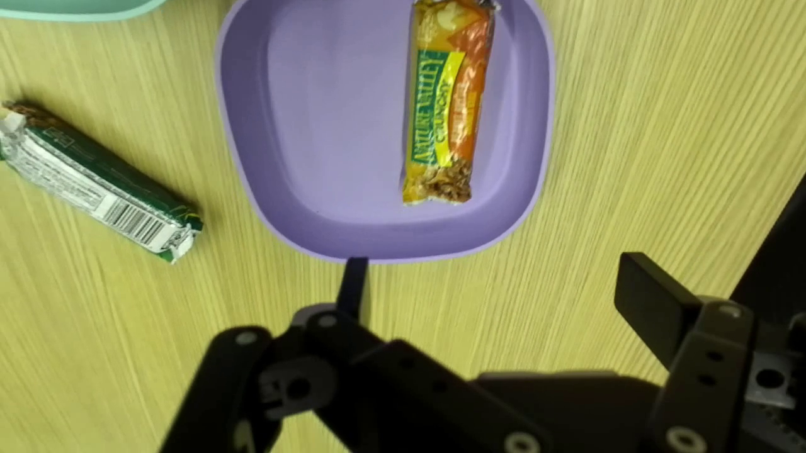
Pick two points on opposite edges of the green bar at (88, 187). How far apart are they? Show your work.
Physical size ≈ 4.2 cm
Opposite edges: (76, 207), (112, 151)
Size in pixels = √((112 − 76)² + (207 − 151)²) = 67 px
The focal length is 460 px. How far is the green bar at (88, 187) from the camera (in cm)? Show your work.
Distance from the camera = focal length × physical size ÷ size in pixels = 460 × 4.2 ÷ 67 = 28.8 cm
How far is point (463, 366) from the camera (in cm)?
43.2
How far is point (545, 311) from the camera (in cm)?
39.0
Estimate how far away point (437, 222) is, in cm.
33.3
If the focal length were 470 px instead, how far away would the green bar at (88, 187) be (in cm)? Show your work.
Distance from the camera = focal length × physical size ÷ size in pixels = 470 × 4.2 ÷ 67 = 29.5 cm
